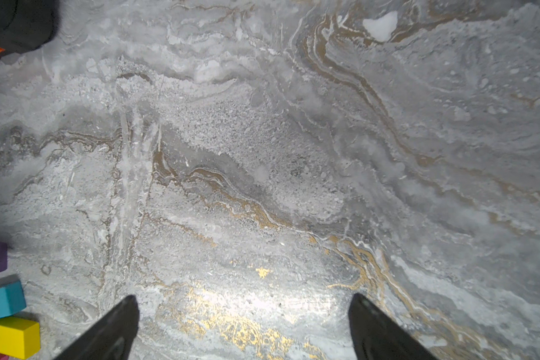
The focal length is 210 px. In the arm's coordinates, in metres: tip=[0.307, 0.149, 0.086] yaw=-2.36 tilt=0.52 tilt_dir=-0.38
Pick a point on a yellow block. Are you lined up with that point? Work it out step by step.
Yellow block: pixel (12, 333)
Where the gripper would land: (270, 252)
Gap right in the image ≈ -0.274 m
Gap up in the image ≈ -0.099 m
Image right, in the arm's axes = (cos(yaw), sin(yaw)) = (cos(-2.36), sin(-2.36)) = (-0.710, -0.704)
Image up, in the arm's axes = (-sin(yaw), cos(yaw)) = (0.704, -0.710)
Move = gap right × image right + gap up × image up = -0.274 × (-0.710, -0.704) + (-0.099) × (0.704, -0.710) = (0.125, 0.263) m
Goal = tip + move = (0.307, 0.149) + (0.125, 0.263) = (0.432, 0.412) m
Length of the move = √(0.125² + 0.263²) = 0.291 m
Lined up (within 0.02 m)? 0.291 ≥ 0.02, so no
